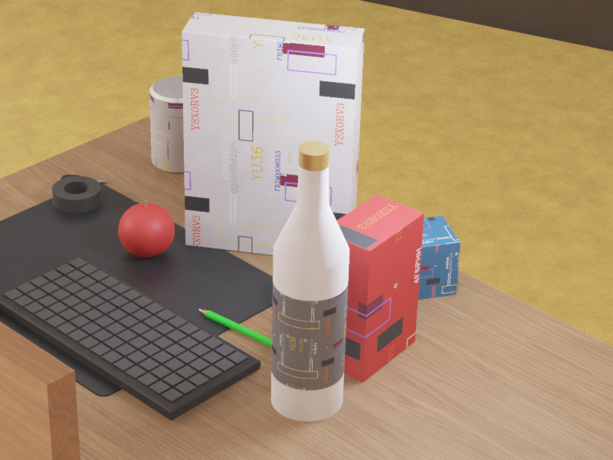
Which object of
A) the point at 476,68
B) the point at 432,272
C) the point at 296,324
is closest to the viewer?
the point at 296,324

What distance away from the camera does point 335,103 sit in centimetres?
182.7

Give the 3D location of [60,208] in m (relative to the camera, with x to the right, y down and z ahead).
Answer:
(-0.308, -0.027, 2.023)

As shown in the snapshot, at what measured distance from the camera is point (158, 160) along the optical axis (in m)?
2.113

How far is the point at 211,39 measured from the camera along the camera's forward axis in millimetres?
1813

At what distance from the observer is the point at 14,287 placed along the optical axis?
1846 mm

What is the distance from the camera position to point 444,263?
185.7cm

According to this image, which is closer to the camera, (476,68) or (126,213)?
(126,213)

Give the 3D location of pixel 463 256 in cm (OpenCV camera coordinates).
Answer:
(35.5, 6.0, 363.3)

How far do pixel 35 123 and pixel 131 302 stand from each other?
2391 mm

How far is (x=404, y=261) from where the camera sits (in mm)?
1715

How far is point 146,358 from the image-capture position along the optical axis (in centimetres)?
173.2

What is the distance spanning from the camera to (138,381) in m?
1.697

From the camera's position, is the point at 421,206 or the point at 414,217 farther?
the point at 421,206

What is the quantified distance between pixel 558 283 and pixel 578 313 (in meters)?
0.120

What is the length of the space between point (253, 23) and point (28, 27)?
115.06 inches

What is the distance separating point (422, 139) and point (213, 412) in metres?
2.496
